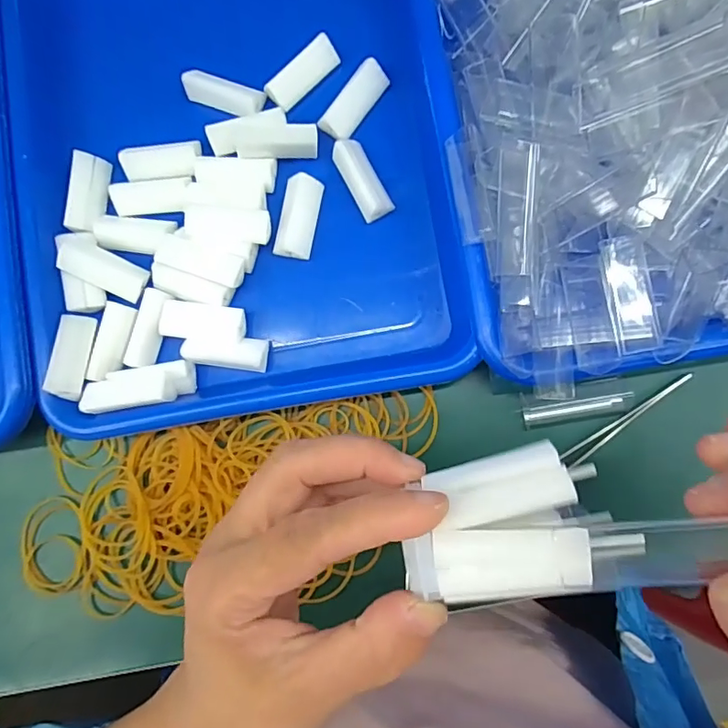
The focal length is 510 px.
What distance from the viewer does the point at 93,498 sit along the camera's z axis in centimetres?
29.6

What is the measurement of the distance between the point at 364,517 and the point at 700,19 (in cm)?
24.3

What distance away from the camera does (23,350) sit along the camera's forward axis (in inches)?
10.94

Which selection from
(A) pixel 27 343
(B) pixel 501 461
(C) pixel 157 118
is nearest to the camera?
(B) pixel 501 461

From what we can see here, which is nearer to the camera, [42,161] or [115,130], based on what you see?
[42,161]

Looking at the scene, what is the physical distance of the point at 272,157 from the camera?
29.3 cm

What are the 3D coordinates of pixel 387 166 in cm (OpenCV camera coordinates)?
(1.4, -11.7, 30.3)

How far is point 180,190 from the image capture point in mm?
292

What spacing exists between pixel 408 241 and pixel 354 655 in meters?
0.213

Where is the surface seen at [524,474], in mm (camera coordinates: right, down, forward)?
(51, 35, 164)

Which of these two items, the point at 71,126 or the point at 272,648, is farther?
the point at 71,126

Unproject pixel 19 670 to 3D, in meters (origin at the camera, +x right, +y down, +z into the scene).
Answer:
(-0.222, 0.198, 0.331)

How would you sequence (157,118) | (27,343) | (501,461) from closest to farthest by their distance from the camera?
(501,461)
(27,343)
(157,118)

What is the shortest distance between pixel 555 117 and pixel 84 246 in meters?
0.258

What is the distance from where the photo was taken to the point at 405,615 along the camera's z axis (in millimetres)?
157

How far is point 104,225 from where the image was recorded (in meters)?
0.300

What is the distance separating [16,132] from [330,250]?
0.634ft

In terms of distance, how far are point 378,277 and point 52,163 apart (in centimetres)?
20.4

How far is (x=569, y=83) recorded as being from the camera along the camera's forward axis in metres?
0.236

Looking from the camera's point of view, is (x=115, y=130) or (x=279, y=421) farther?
(x=115, y=130)

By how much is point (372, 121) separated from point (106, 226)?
169mm

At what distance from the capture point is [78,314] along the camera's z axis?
0.294 metres

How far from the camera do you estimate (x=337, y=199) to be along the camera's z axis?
11.75 inches
